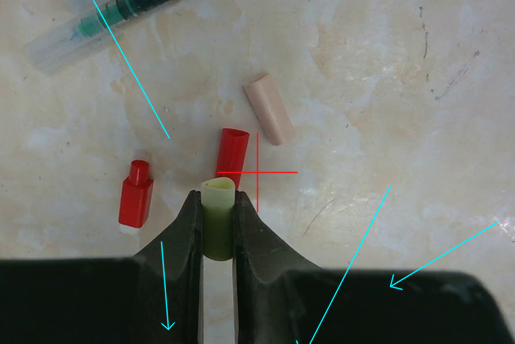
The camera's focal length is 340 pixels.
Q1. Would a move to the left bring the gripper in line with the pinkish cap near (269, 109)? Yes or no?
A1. No

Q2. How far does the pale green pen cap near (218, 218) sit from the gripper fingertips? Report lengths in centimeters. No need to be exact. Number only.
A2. 2

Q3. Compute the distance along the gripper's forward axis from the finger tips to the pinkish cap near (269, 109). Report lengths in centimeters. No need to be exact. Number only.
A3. 3

